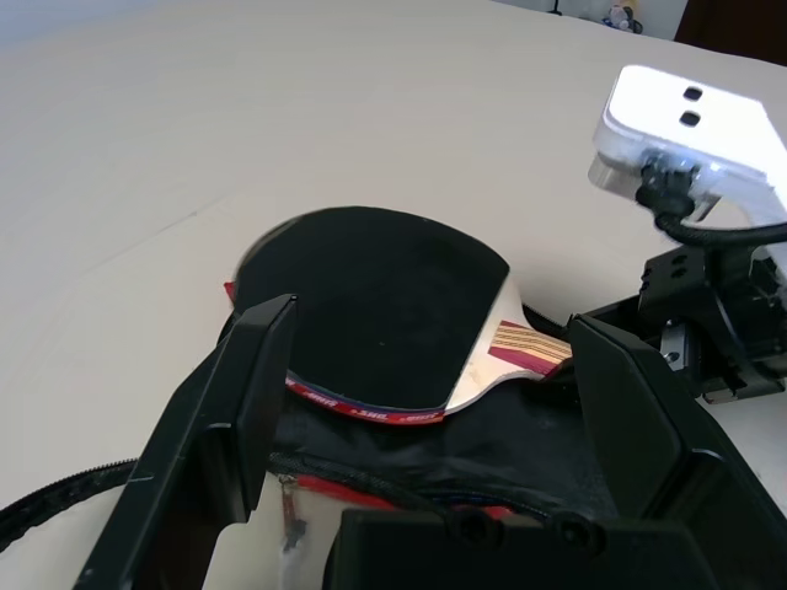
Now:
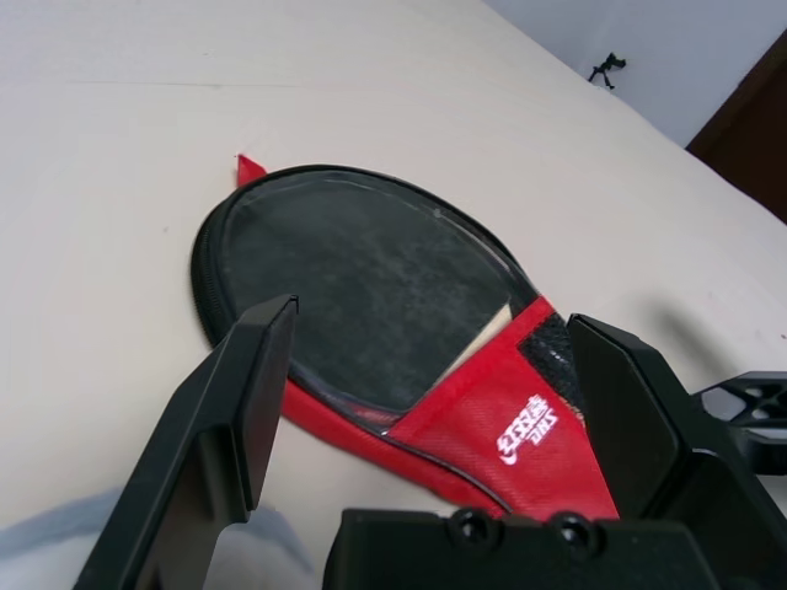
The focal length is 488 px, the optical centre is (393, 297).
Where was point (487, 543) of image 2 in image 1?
on the gripper
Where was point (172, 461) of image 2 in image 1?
on the gripper
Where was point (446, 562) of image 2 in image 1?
on the gripper
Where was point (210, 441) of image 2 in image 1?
on the gripper
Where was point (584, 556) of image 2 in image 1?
on the gripper
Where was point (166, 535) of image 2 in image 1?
on the gripper
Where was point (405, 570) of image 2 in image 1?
on the gripper
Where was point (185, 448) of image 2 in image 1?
on the gripper
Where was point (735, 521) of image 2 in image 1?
on the gripper
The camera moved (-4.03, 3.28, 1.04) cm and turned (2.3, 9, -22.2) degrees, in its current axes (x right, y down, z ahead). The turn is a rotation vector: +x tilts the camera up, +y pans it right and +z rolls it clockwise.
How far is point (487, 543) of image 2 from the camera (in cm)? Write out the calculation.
In image 1: it moves with the camera, so can't triangulate
Depth by eye ≈ 5.8 cm
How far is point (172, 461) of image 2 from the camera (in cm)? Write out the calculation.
In image 1: it moves with the camera, so can't triangulate
Depth by eye ≈ 7.1 cm
